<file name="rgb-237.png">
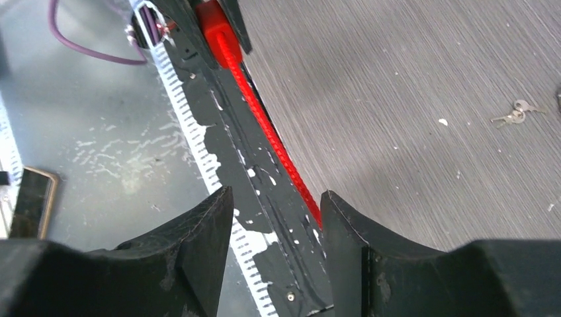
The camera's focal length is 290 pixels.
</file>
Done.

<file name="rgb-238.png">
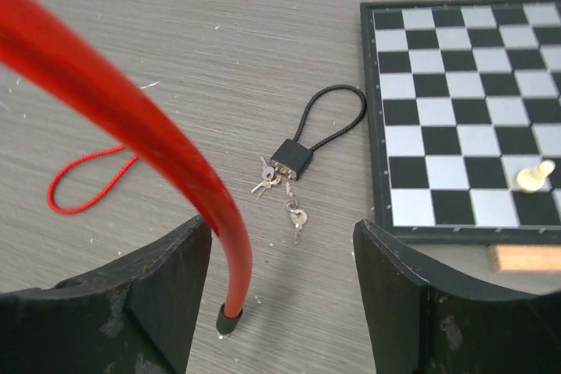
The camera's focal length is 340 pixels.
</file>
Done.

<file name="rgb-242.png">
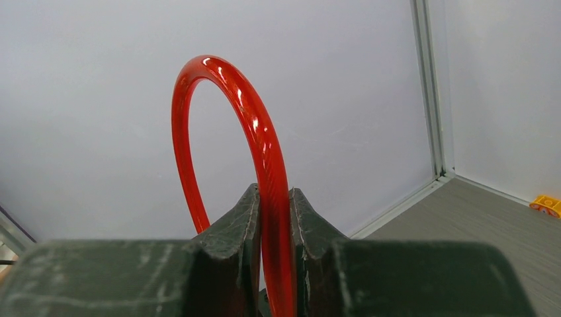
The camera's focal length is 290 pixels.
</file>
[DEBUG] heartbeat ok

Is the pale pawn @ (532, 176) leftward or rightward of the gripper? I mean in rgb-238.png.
right
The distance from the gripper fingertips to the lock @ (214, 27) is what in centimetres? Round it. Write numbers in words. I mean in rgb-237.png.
eleven centimetres
